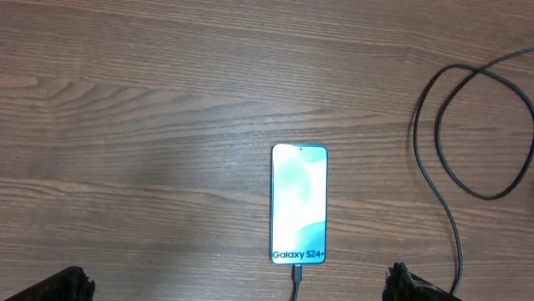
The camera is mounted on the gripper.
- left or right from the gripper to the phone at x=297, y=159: Right.
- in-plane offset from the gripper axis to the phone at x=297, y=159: Right: 7.3cm / down: 9.3cm.
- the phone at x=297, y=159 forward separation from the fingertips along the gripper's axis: 31.0cm.
